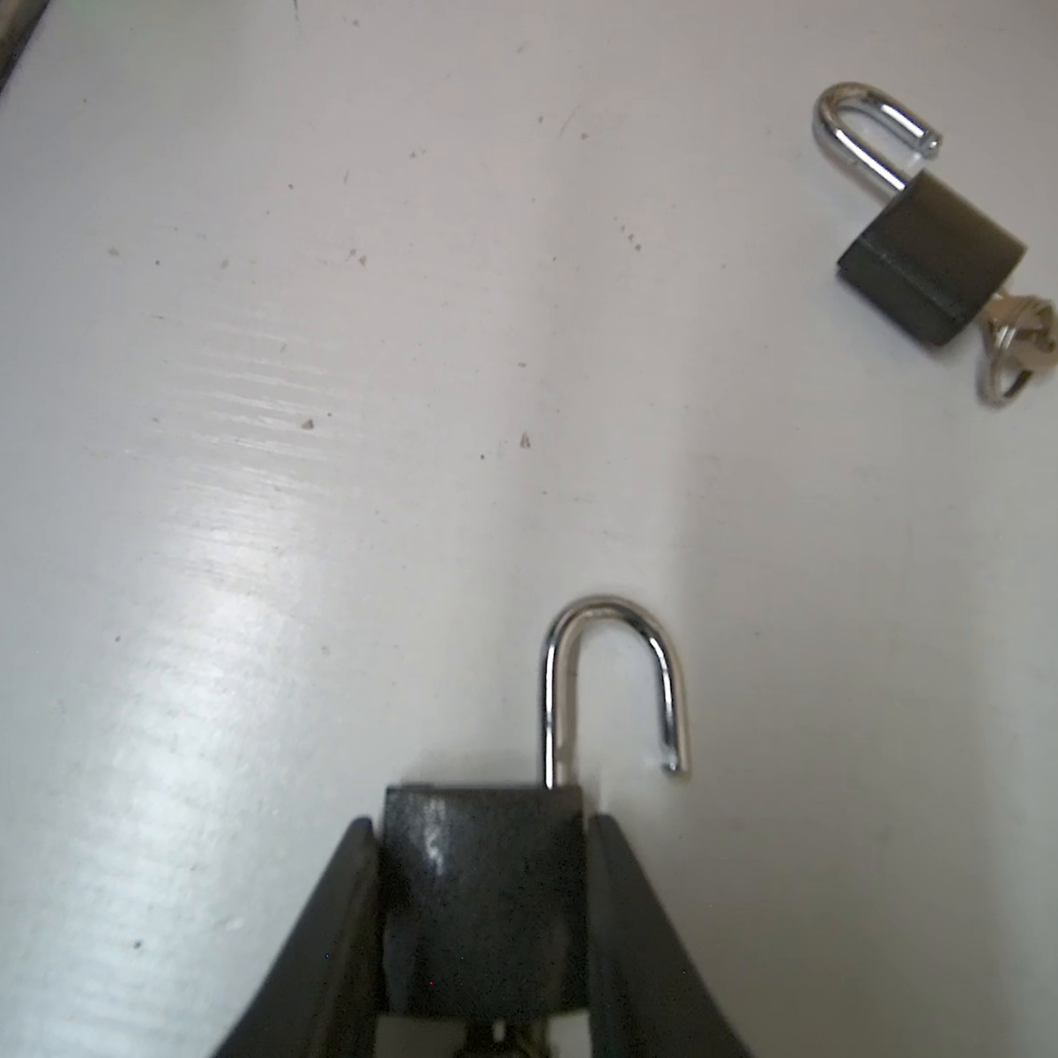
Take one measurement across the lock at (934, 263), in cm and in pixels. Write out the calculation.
True size: about 7.9 cm
Edges: (815, 108), (1025, 382)
Apparent size = sqrt((1025 - 815)^2 + (382 - 108)^2) = 345 px
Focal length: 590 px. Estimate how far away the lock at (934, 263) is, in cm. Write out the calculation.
Depth = focal length * true size / apparent size = 590 * 7.9 / 345 = 13.5 cm
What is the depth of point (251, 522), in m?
0.114
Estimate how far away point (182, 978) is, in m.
0.093
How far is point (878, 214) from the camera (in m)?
0.129
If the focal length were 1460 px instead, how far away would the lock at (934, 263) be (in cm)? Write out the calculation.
Depth = focal length * true size / apparent size = 1460 * 7.9 / 345 = 33.4 cm
